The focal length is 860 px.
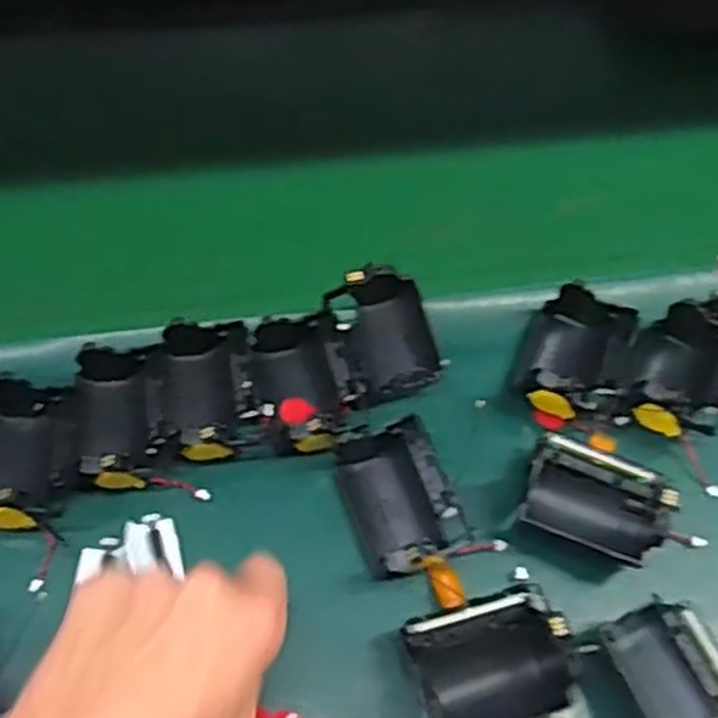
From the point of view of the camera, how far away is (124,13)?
0.661 m

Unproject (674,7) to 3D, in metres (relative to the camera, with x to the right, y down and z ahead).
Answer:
(0.264, -0.298, 0.727)

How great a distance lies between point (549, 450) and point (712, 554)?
0.324 feet

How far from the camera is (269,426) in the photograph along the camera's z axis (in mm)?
463

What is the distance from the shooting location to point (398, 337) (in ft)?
1.635

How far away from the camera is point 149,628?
0.996 ft

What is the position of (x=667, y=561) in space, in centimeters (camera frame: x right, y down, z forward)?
(15.8, 10.4, 47.0)

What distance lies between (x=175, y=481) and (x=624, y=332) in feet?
0.862

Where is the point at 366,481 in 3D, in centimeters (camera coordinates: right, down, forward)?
(0.2, 6.3, 46.1)

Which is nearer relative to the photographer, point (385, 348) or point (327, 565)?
point (327, 565)

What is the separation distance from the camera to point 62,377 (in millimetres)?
455

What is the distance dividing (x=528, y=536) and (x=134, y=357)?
230 millimetres

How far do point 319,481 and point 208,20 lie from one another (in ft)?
1.354

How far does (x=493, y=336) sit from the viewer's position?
0.507 metres

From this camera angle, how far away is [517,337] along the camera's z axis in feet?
1.670

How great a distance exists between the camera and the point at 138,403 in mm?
450

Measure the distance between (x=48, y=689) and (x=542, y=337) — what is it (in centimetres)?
32.8

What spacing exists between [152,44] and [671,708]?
568 millimetres

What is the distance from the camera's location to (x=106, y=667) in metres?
0.296
